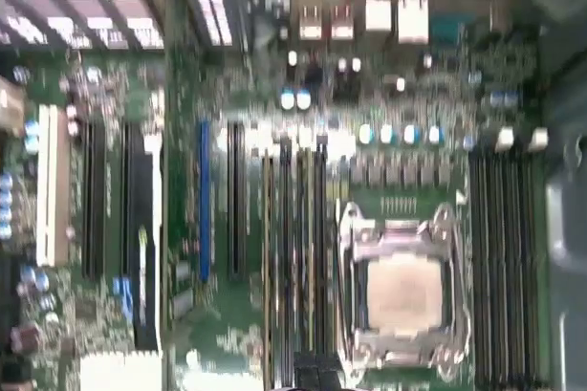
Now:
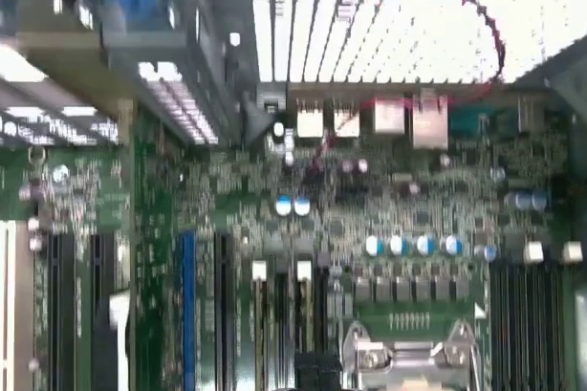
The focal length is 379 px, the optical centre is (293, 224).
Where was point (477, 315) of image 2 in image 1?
[458, 201]
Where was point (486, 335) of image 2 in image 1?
[466, 219]
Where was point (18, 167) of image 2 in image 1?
[56, 70]
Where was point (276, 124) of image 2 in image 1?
[282, 28]
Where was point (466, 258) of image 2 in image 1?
[448, 150]
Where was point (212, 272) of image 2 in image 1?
[225, 158]
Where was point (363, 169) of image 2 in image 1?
[357, 69]
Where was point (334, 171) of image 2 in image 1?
[331, 72]
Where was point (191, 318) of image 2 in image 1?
[207, 198]
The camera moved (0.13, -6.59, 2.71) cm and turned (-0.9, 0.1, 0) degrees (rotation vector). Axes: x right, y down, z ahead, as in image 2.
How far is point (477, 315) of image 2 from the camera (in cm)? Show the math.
In image 1: (458, 201)
Lens distortion: small
With the camera's turn undone = (458, 201) rotated by (0.9, -0.1, 0) degrees = (457, 195)
Disparity in y = 195 - 315 = -120 px
Pixels from centre = 195 - 224 = -29 px
Depth = (focal length * move down - pixels from centre * move ahead) / disparity = (379 * (-6.59) - (-29) * 2.71) / (-120) = (-2497.61 - (-78.59)) / (-120) = -2419.02 / (-120) = 20.2 cm
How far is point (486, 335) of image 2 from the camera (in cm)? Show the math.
In image 1: (466, 219)
Lens distortion: small
With the camera's turn undone = (466, 219) rotated by (0.9, -0.1, 0) degrees = (465, 213)
Disparity in y = 213 - 335 = -122 px
Pixels from centre = 213 - 224 = -11 px
Depth = (focal length * move down - pixels from centre * move ahead) / disparity = (379 * (-6.59) - (-11) * 2.71) / (-122) = (-2497.61 - (-29.81)) / (-122) = -2467.8 / (-122) = 20.2 cm
